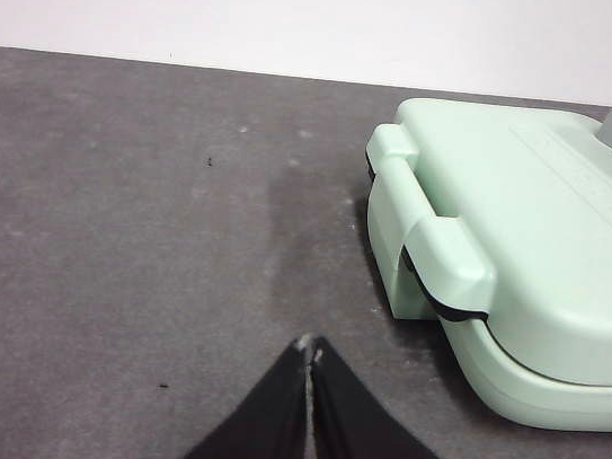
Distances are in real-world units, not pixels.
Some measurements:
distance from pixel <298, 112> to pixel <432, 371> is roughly 37.8 centimeters
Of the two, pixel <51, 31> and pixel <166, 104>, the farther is pixel <51, 31>.
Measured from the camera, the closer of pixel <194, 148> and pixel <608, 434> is pixel <608, 434>.
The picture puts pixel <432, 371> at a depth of 27.6 centimeters.
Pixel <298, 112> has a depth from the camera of 58.0 centimeters.
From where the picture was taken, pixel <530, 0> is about 66.1 centimeters away.
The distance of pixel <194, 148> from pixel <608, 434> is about 37.5 centimeters.
